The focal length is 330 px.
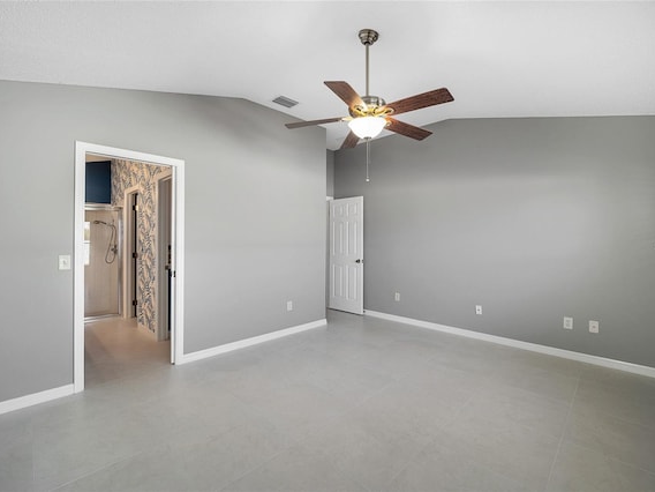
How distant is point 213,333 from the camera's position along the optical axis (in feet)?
11.9

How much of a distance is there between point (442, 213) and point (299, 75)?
2.65 m

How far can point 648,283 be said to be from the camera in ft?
10.6

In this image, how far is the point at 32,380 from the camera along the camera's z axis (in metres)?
2.54

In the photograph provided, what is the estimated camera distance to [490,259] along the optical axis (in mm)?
4188

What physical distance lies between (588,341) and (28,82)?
562cm

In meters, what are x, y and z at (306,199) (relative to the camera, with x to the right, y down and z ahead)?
(-0.30, -0.65, 4.60)

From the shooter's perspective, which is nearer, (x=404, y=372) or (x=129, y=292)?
(x=404, y=372)

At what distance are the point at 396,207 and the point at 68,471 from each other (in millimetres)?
4510

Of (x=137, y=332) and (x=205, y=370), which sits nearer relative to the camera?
(x=205, y=370)

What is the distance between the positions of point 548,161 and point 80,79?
4.62 metres

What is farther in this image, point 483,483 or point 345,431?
point 345,431

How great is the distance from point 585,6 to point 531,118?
2.17 metres

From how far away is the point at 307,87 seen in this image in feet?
11.0

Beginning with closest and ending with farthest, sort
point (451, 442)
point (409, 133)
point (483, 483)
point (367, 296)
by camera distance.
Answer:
point (483, 483), point (451, 442), point (409, 133), point (367, 296)

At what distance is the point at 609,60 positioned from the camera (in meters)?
2.38

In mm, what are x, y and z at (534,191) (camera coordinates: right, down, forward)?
(2401, -636, 3842)

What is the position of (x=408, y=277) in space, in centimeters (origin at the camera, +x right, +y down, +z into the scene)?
(122, 48, 495)

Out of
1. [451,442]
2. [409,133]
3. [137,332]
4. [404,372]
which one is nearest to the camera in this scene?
[451,442]

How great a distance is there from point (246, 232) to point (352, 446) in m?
2.57

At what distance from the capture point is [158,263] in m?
4.15

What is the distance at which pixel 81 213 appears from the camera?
2.75 metres

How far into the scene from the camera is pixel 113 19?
1.95 metres
